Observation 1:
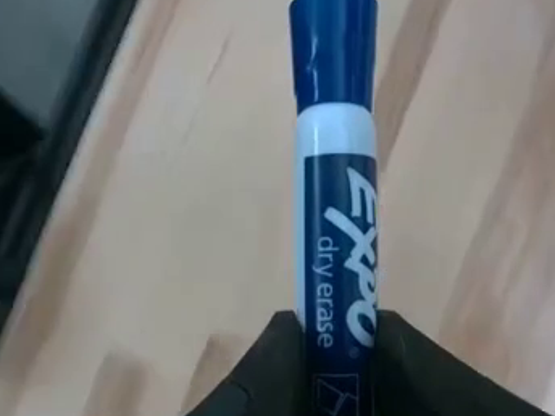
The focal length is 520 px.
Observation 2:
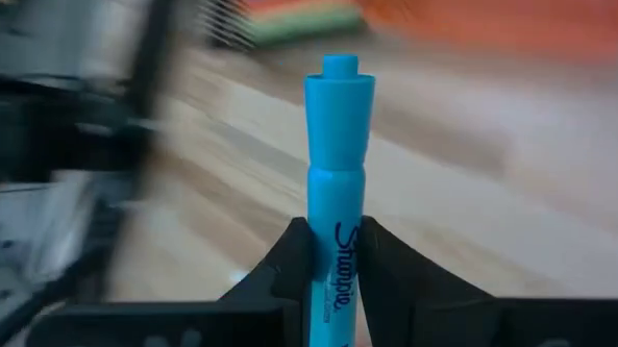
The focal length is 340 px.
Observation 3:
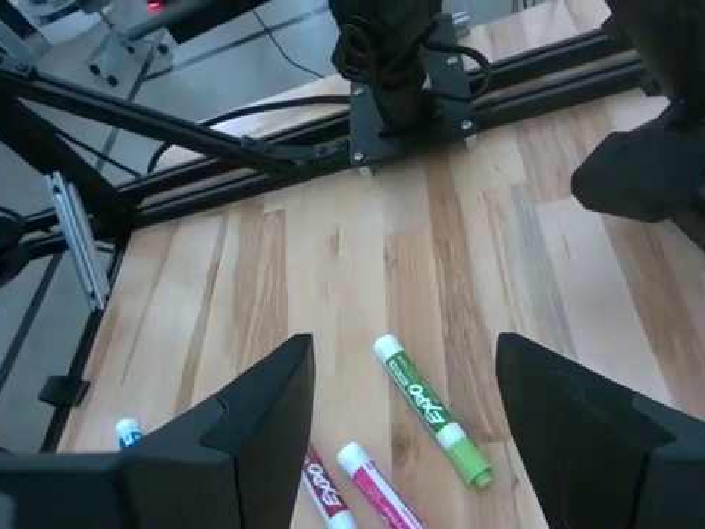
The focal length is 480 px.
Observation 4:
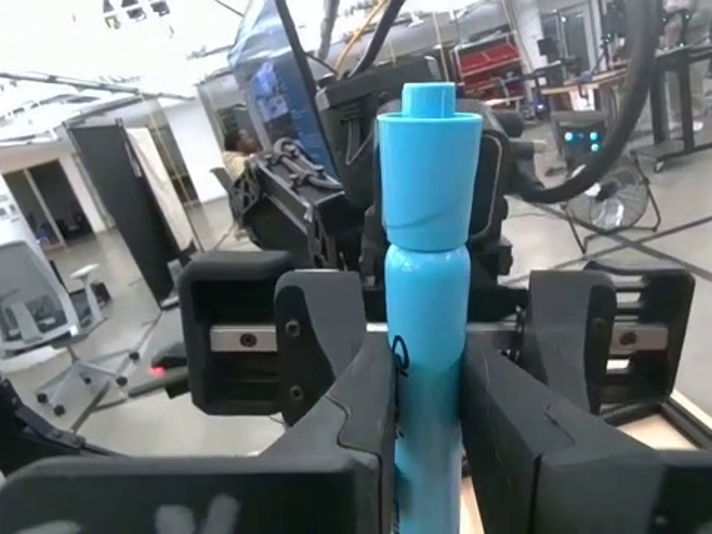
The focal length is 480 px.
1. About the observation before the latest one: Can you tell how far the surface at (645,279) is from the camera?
32.2 centimeters
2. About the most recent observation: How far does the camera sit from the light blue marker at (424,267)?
8.4 centimeters
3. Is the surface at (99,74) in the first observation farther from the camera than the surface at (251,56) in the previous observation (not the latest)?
No
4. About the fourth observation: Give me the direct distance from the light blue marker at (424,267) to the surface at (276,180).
36.2 centimeters
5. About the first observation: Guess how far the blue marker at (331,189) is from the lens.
9.4 centimeters
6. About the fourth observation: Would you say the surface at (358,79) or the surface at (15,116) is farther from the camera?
The surface at (15,116)
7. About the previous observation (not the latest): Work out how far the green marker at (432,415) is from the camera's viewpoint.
30.9 centimeters
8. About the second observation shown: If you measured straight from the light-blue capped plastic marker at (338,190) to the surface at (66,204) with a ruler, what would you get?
52.4 centimeters
